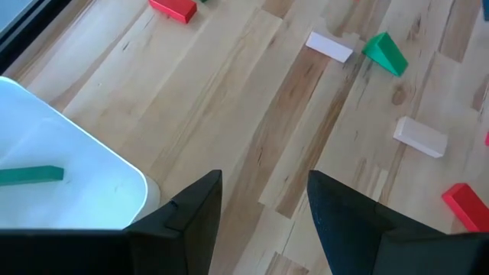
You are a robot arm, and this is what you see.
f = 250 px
The plain wooden block at pixel <413, 133> is located 0.294 m from the end effector's fingertips.
For the fingers to point right at the red block at pixel <461, 198>, the wrist-cam view says move down.
The distance from the camera to the red block at pixel <461, 198> is 0.298 m.
To land the fingertips on the green block at pixel <380, 50>, translate the gripper 0.175 m right, 0.056 m up and 0.265 m forward.
Relative to the end effector, the red block at pixel <461, 198> falls on the right.
